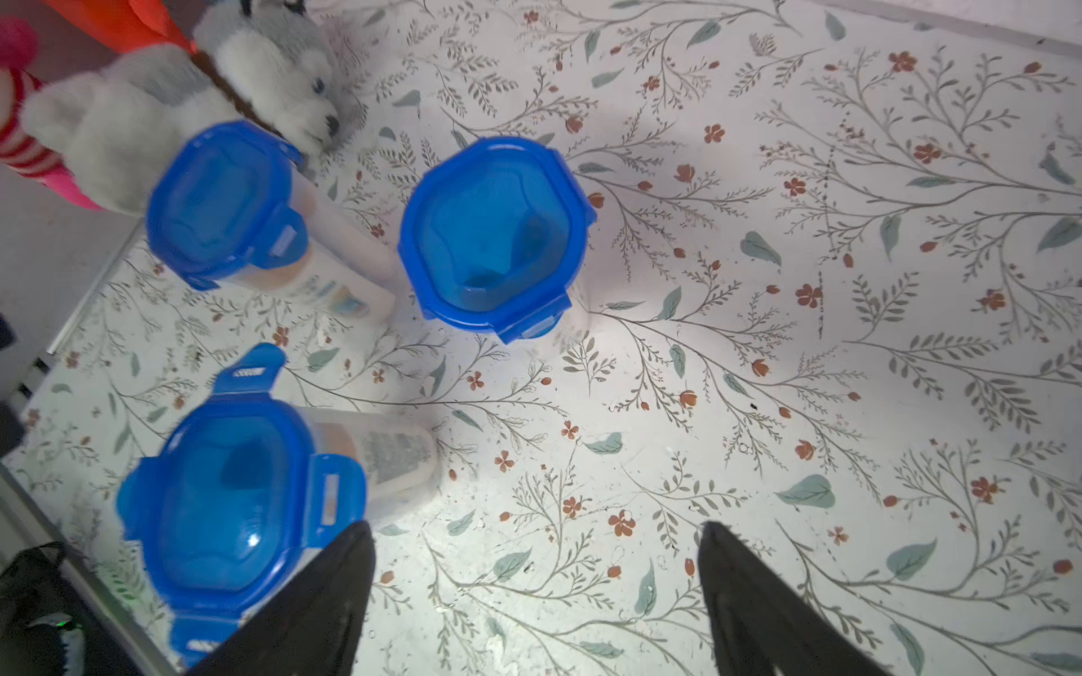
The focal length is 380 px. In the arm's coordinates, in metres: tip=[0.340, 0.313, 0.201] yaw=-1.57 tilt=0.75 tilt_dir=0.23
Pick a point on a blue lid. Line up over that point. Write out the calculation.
Blue lid: at (223, 508)
Where the gripper would land: (592, 478)
Gap right in the picture ~ -0.147 m
Gap up in the picture ~ -0.003 m
Picture right, in the arm's axes = (cos(yaw), sin(yaw)) = (cos(-1.57), sin(-1.57)) = (0.001, -1.000)
Picture up, in the arm's axes = (-sin(yaw), cos(yaw)) = (1.000, 0.001)
Move = gap right * picture right + gap up * picture up = -0.147 * (0.001, -1.000) + (-0.003) * (1.000, 0.001) = (-0.003, 0.147) m
Target = tip + move = (0.340, 0.313) + (-0.003, 0.147) = (0.337, 0.460) m
Length of the move = sqrt((-0.003)**2 + 0.147**2) = 0.147 m
Lined up to begin with (within 0.02 m)? 0.147 >= 0.02, so no
